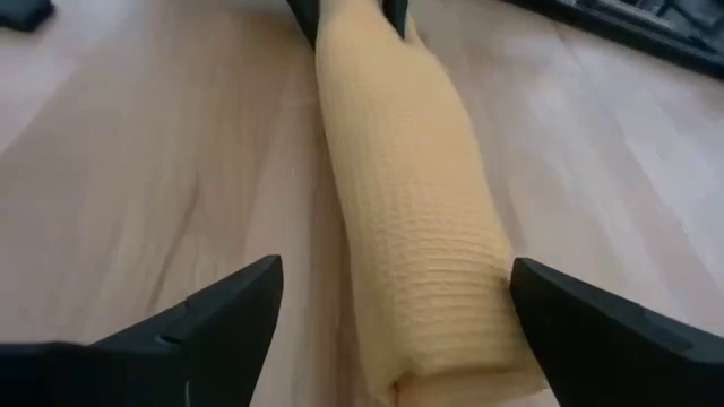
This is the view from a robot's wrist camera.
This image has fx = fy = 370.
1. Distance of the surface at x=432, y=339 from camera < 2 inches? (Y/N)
N
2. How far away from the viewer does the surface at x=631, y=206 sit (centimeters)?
24.8 centimeters
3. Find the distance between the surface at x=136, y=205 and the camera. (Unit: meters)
0.141 meters
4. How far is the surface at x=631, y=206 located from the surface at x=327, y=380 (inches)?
9.4 inches
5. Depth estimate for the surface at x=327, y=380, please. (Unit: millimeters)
126 millimeters
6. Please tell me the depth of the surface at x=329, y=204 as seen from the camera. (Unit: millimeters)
171 millimeters
